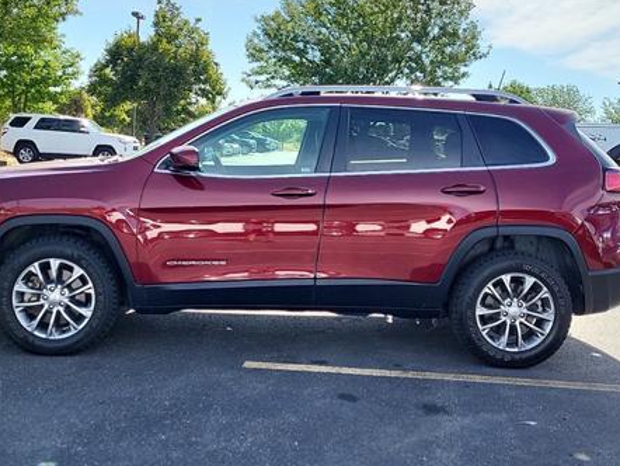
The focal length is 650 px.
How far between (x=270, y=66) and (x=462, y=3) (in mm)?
11153

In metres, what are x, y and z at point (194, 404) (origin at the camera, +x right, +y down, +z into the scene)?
(-0.64, 0.95, 3.62)

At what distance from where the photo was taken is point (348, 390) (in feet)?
12.9

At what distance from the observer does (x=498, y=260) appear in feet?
14.2

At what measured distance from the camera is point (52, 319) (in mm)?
4220

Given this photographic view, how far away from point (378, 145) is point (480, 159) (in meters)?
0.69

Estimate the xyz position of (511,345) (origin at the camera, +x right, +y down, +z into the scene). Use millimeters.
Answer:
(1344, 751, 4413)

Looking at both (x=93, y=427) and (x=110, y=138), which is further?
(x=110, y=138)

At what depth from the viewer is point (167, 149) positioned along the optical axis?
4268 millimetres

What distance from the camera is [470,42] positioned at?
114 ft

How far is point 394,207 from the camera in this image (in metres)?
4.21

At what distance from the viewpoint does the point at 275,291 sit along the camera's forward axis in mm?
4242

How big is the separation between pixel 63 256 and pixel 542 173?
10.5 ft

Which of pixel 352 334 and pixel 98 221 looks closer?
pixel 98 221

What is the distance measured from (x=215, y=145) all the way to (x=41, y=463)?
2.21 meters

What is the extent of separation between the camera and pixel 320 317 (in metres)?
5.52

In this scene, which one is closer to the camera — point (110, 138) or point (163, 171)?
point (163, 171)

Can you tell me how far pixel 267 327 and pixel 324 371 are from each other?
103 centimetres

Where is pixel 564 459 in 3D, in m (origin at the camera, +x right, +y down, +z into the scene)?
(1.23, 1.09, 3.23)

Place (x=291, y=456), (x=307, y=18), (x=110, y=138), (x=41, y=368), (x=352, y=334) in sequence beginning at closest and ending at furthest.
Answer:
(x=291, y=456)
(x=41, y=368)
(x=352, y=334)
(x=110, y=138)
(x=307, y=18)

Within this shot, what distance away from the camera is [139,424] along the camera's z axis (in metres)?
3.35

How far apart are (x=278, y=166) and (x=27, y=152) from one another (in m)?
22.0

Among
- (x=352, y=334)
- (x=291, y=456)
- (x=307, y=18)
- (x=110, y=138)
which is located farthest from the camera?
(x=307, y=18)
